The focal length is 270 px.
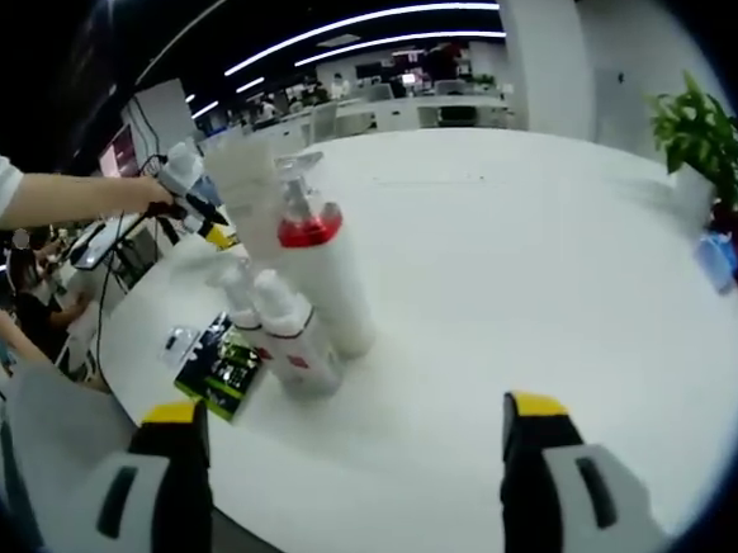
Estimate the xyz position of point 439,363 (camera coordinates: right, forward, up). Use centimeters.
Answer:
(5.8, 20.5, -7.1)

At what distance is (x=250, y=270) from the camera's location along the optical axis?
0.505 feet

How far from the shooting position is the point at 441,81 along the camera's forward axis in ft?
8.79

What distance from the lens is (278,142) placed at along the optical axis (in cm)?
238.6

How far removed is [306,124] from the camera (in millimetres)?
2228

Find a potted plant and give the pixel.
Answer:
(701, 137)

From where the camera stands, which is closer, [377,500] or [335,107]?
[377,500]

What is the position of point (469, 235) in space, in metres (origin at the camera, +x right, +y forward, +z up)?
(0.133, 0.332, 0.055)

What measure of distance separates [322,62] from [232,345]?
5.69m

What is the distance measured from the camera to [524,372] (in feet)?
0.59

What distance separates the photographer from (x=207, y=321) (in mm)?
303

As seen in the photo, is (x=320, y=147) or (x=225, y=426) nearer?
(x=225, y=426)

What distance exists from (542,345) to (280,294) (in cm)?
21.3

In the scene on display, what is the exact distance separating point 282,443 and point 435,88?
148.09 inches

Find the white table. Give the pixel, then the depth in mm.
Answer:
(523, 258), 279 mm

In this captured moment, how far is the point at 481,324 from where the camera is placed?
0.23 meters

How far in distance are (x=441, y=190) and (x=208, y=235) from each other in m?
0.42

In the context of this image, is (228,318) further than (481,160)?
No

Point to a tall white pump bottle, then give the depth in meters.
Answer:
(322, 277), 0.168 meters

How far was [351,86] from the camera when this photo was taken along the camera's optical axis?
4130mm
